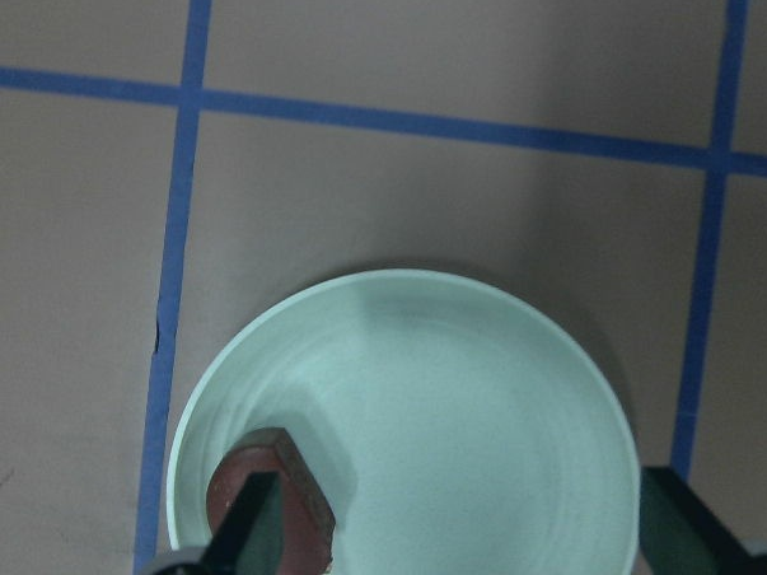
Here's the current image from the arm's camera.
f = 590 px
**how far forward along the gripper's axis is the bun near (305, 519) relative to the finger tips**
about 71 millimeters

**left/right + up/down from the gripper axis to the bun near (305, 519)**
54 millimeters to the left, 50 millimeters down

